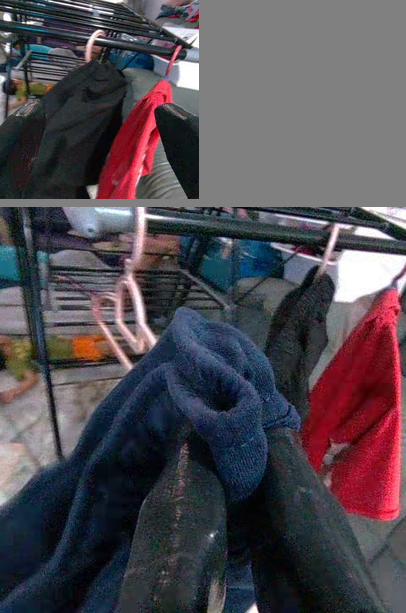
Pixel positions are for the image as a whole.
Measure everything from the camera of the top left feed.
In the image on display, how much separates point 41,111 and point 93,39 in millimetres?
211

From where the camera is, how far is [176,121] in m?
0.083

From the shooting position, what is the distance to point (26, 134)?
7.0 cm

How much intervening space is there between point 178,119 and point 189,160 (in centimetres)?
1.8

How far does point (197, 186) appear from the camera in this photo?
7.1 centimetres

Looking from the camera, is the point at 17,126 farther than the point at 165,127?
No

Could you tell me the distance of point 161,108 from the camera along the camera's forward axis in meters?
0.098

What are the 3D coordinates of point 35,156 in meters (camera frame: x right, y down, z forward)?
(-0.034, 0.030, 0.087)

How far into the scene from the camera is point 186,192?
0.253ft

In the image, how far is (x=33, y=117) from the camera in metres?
0.078

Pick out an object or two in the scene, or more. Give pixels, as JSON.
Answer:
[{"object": "pink hanger", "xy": [88, 49]}]

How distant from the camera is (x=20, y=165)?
6.8 cm

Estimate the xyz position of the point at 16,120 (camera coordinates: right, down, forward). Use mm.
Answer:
(-34, 9, 67)

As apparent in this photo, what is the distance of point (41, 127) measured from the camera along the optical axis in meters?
0.092

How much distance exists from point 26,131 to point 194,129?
70 millimetres

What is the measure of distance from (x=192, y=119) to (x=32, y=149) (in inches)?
2.96
